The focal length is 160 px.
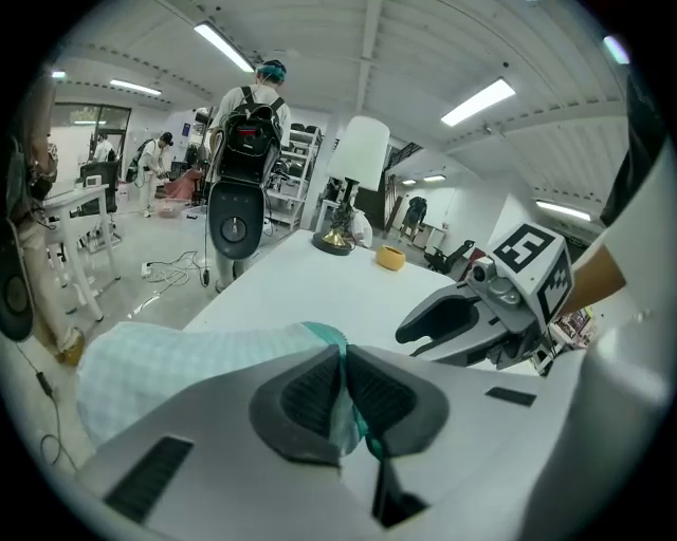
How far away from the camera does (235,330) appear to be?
6.14 inches

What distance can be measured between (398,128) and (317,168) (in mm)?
1911

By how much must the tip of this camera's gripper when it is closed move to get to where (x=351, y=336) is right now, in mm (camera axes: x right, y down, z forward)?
(8, 37, 97)

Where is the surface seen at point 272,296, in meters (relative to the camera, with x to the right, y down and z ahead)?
(-0.101, 0.040, 0.227)

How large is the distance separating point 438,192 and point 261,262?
5.877 m

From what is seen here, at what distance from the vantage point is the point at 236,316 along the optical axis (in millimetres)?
173

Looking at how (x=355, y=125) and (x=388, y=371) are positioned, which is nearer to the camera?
(x=388, y=371)

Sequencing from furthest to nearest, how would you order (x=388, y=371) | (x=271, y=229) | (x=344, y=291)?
(x=271, y=229)
(x=344, y=291)
(x=388, y=371)

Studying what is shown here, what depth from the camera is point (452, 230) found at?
3.711m

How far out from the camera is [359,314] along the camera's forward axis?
0.254m

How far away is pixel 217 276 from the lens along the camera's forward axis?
127.1cm

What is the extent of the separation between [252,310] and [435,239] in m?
4.837

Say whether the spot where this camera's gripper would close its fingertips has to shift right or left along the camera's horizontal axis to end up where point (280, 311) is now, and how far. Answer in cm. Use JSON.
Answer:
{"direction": "left", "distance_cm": 8.9}

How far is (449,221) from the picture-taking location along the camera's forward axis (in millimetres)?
3868

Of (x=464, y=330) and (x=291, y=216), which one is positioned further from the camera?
(x=291, y=216)

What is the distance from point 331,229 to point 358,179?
17.3 centimetres

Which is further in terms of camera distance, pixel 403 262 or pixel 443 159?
pixel 443 159

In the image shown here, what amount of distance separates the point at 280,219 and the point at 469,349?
129.51 inches

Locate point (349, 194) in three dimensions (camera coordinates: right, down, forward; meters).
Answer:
(0.028, -0.218, 0.439)

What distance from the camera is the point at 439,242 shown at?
12.778ft

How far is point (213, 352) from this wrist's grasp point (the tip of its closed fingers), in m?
0.136

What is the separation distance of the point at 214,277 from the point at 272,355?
1.538 m

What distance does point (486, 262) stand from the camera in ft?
0.453

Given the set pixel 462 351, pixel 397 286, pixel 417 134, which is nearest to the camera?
pixel 462 351

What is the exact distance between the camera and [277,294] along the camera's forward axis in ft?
0.774

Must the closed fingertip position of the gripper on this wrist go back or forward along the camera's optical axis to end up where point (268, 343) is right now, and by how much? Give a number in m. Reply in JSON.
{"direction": "forward", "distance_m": 0.048}

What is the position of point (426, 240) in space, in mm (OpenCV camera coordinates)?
(2609, -884, 4421)
